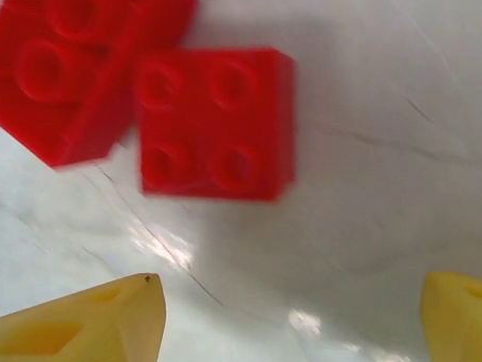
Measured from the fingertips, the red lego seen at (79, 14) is 3.0in away.
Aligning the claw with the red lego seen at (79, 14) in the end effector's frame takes 1.8in to the left and 2.2in up.
